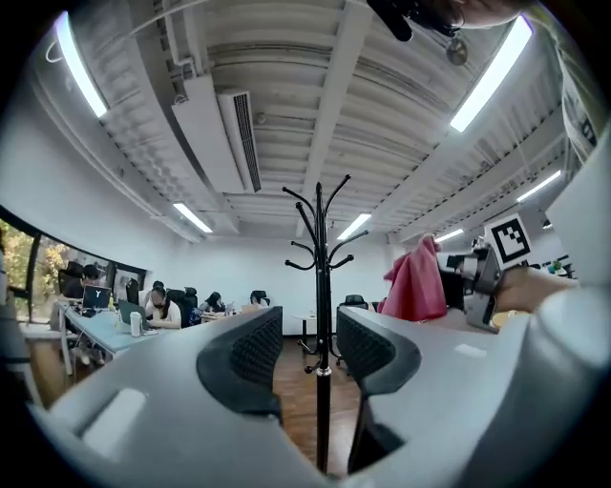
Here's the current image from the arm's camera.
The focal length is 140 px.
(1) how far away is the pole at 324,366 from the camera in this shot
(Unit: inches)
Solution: 15.4 inches
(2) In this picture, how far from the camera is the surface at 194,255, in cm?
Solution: 326.1 centimetres
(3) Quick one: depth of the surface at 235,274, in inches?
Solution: 128.8 inches
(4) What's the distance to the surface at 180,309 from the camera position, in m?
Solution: 1.592 metres
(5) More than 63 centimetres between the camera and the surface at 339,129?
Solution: Yes
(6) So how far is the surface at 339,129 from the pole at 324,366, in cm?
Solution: 200.9 centimetres
